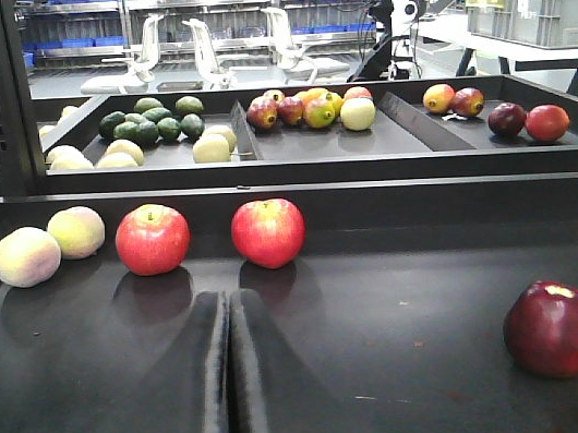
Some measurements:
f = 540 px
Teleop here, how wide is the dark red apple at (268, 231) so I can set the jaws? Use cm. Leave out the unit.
9.7
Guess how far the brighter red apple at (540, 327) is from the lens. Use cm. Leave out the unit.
47.5
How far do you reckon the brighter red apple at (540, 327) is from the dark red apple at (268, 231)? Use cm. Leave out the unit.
31.6
